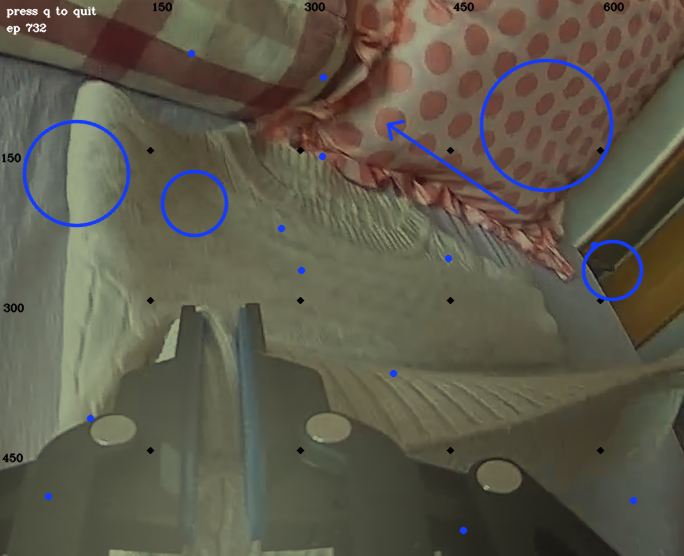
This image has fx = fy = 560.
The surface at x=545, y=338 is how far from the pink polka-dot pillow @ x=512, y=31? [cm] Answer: 27.7 centimeters
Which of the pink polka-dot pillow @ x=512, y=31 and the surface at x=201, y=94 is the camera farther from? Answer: the pink polka-dot pillow @ x=512, y=31
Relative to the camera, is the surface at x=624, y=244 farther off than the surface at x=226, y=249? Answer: yes
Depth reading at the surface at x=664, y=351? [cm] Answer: 188.1 centimeters
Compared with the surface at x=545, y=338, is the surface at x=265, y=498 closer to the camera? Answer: yes
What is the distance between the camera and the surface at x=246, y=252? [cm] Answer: 31.0 centimeters
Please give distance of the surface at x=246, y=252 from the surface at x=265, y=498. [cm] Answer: 24.4 centimeters
